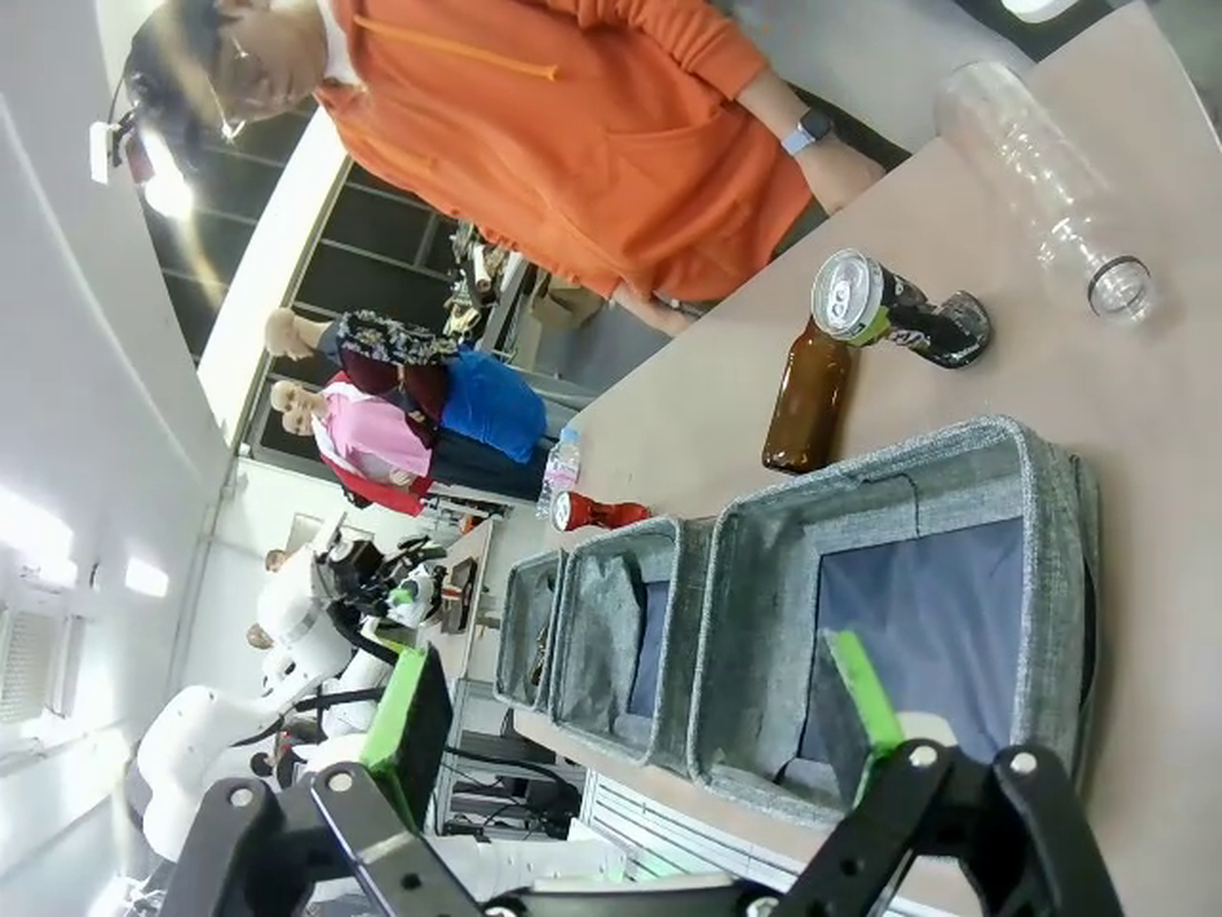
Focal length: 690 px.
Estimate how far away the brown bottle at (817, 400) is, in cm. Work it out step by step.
Real size ≈ 5.4 cm
Edge pixels: (779, 391), (840, 406)
Apparent size = √((840 - 779)² + (406 - 391)²) = 63 px
Distance from the camera = focal length · real size / apparent size = 690 · 5.4 / 63 = 59.1 cm
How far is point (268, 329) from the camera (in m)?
2.163
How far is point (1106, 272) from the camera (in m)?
0.329
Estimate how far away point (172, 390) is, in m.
3.702
